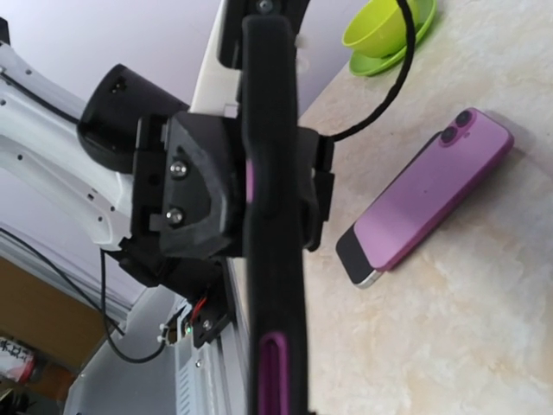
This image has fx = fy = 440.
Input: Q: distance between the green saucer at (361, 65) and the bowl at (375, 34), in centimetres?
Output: The distance of the green saucer at (361, 65) from the bowl at (375, 34) is about 8.0 cm.
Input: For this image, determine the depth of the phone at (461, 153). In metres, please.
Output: The camera sees the phone at (461, 153) at a depth of 0.320 m.
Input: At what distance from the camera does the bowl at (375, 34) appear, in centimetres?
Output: The depth of the bowl at (375, 34) is 50.2 cm.
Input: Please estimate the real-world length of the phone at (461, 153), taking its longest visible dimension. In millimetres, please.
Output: Lengthwise, the phone at (461, 153) comes in at around 171 mm.
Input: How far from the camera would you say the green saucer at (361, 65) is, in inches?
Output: From the viewpoint of this photo, the green saucer at (361, 65) is 22.9 in away.
